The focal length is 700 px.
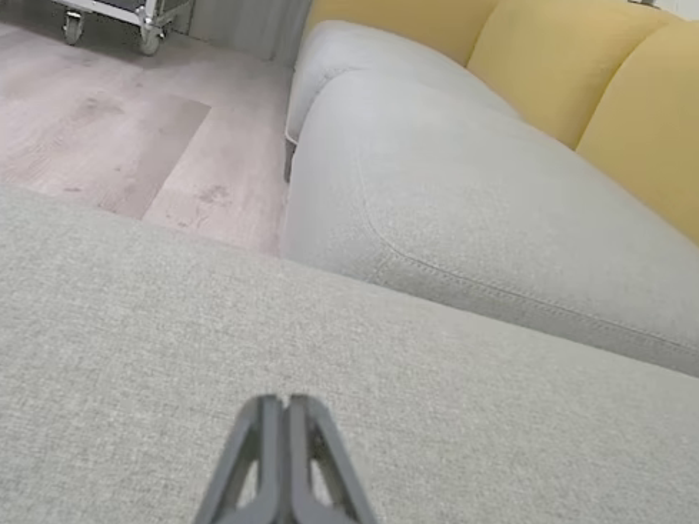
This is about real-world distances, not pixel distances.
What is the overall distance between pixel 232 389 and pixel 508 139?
1056mm

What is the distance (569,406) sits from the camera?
1.158 feet

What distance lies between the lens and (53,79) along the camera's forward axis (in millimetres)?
2006

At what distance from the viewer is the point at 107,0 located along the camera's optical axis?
2.40m

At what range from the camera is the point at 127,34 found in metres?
2.82

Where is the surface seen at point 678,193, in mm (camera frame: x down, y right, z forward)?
(-110, 548, 1251)

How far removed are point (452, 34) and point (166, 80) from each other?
3.488 feet

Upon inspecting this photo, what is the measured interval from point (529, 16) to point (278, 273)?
2.09m

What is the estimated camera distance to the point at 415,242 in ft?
2.19

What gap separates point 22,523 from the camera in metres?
0.17

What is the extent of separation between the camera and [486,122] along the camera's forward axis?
4.449 ft

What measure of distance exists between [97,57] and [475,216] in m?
2.05

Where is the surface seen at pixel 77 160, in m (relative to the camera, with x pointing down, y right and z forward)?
(-0.221, -0.590, 1.508)

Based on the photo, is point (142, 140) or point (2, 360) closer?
point (2, 360)

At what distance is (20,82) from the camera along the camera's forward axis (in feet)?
6.15

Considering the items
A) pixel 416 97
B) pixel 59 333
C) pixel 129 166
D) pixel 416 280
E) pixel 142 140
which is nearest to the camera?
pixel 59 333

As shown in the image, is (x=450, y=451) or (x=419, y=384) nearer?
(x=450, y=451)

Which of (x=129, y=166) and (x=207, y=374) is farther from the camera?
(x=129, y=166)

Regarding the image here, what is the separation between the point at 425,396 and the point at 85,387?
14.8cm

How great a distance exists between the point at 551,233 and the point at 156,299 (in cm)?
53.2

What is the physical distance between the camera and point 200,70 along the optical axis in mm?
2769

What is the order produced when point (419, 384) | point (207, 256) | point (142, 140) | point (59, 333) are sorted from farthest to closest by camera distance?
point (142, 140), point (207, 256), point (419, 384), point (59, 333)

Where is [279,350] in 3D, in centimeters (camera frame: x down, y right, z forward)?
(3.9, -3.1, 30.4)
